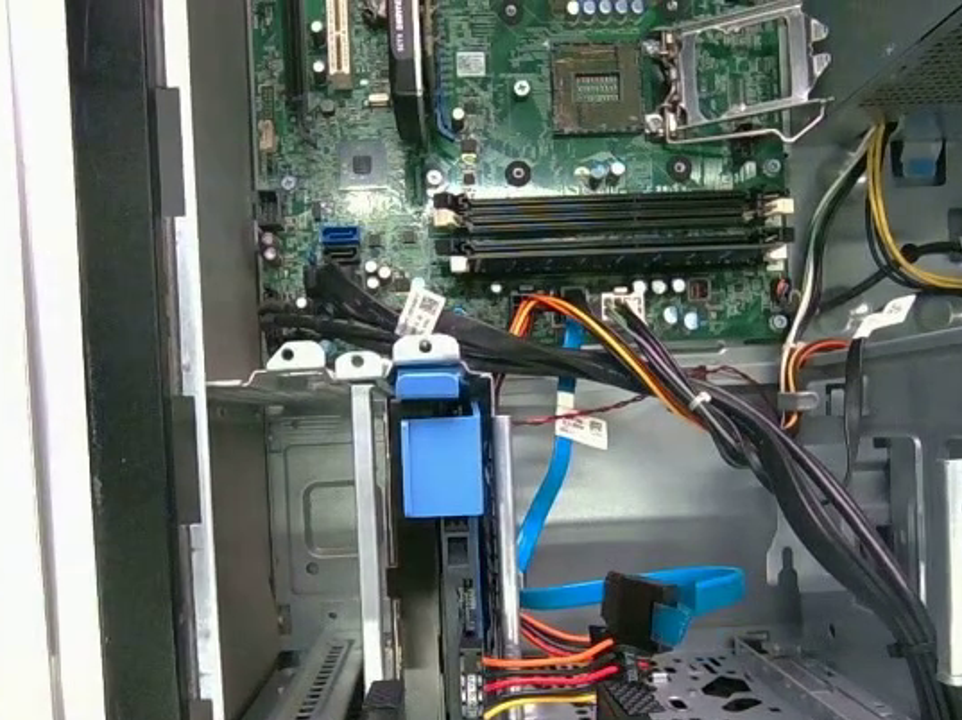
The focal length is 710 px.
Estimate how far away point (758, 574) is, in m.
0.349
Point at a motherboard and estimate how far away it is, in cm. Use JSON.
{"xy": [464, 151], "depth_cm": 32.6}
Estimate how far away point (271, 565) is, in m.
0.333
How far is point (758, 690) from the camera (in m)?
0.295
